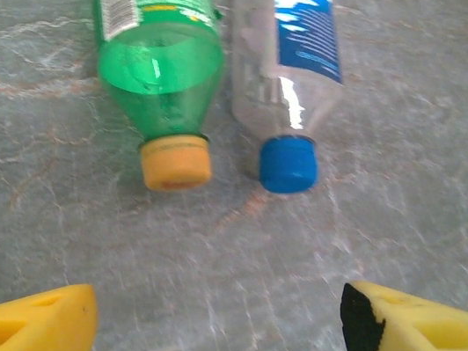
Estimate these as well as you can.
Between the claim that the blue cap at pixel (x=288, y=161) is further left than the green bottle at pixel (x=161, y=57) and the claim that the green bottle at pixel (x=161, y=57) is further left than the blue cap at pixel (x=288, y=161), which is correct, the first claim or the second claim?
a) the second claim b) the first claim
a) the second claim
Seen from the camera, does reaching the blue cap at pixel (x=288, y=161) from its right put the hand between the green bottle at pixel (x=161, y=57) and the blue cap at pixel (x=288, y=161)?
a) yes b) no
b) no
